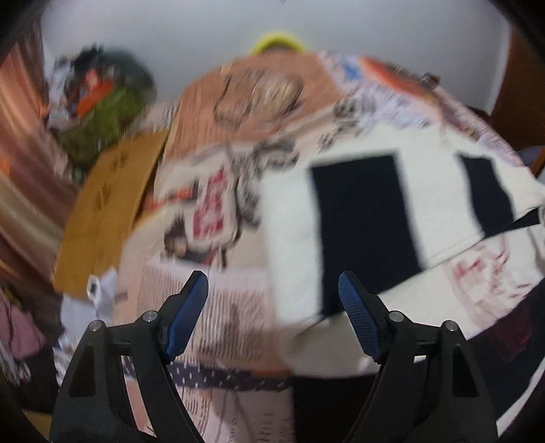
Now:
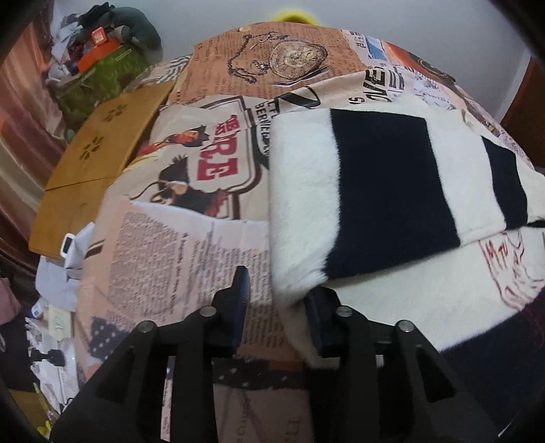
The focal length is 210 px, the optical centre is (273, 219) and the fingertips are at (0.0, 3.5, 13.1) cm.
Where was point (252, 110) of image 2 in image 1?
[237, 161]
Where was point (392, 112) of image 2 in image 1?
[360, 157]
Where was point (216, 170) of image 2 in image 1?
[208, 225]
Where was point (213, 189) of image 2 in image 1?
[207, 242]
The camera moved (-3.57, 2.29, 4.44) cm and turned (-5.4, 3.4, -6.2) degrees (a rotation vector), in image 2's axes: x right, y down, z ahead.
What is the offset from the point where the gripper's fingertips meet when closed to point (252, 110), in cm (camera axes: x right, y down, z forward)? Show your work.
In image 1: (237, 161)
Lens distortion: too large to triangulate
Depth ≈ 25.5 cm
Right of the camera ≈ -2.7 cm
Down from the camera ≈ -14.7 cm
Offset = (right, down, depth) - fingertips = (-2.7, -14.7, 25.5) - (0.0, 3.5, 13.1) = (-2.7, -18.2, 12.4) cm
Is that point where the fingertips would close? no
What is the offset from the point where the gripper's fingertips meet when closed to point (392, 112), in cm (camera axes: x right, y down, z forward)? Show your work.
In image 1: (360, 157)
Lens distortion: too large to triangulate
Depth ≈ 17.1 cm
Right of the camera ≈ 12.4 cm
Down from the camera ≈ -11.2 cm
Offset = (right, down, depth) - fingertips = (12.4, -11.2, 17.1) - (0.0, 3.5, 13.1) = (12.4, -14.7, 4.0) cm
Is that point where the fingertips would close? no
